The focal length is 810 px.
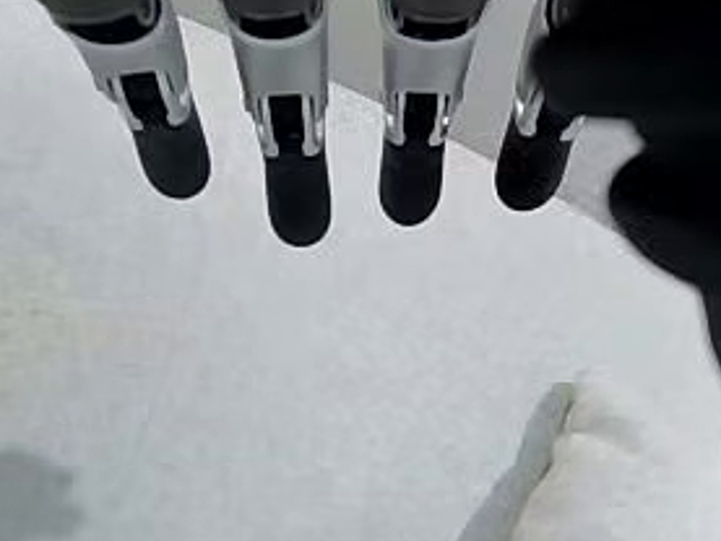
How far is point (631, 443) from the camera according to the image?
353mm

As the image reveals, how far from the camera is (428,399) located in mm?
345

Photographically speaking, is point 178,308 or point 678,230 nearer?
point 678,230

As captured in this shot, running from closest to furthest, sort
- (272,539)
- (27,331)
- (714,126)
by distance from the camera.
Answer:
(714,126) → (27,331) → (272,539)

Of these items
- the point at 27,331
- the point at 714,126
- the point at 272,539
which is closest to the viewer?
the point at 714,126

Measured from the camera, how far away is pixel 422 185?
0.188 metres

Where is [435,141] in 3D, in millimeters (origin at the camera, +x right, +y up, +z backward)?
(16, 27, -175)

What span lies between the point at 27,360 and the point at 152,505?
0.231 feet

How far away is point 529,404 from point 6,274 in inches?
8.97

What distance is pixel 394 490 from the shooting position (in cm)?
33.6

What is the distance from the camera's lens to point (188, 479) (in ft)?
0.968

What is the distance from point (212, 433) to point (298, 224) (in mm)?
135

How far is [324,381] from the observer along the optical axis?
321 mm

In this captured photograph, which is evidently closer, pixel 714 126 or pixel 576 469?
pixel 714 126

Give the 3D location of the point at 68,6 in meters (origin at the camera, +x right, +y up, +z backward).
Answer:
(-0.039, 0.035, -0.110)

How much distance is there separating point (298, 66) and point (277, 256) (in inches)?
6.46

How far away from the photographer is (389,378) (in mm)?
336

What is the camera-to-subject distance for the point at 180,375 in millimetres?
291

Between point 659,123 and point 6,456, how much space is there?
0.255 metres

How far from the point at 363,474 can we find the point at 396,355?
0.051m

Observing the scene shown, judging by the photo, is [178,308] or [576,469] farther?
[576,469]

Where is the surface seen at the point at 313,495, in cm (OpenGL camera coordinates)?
(-1.9, -9.0, -31.9)

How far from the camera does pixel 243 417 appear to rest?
30.4 centimetres
